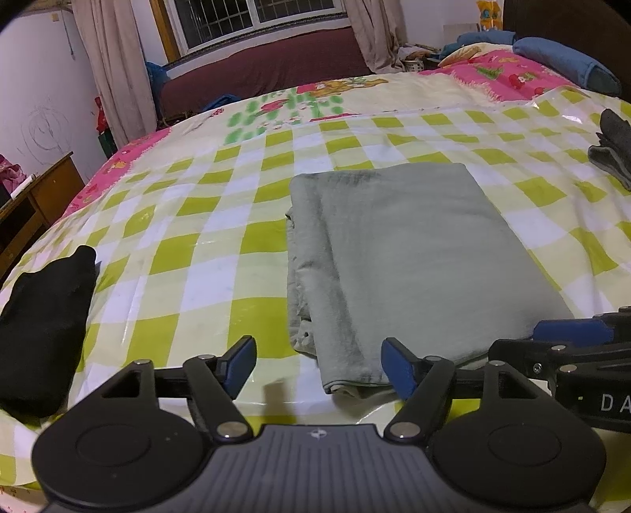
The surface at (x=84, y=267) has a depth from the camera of 31.2 centimetres.
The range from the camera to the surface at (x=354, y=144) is 44.6 centimetres.
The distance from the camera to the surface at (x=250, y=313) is 22.4 centimetres.
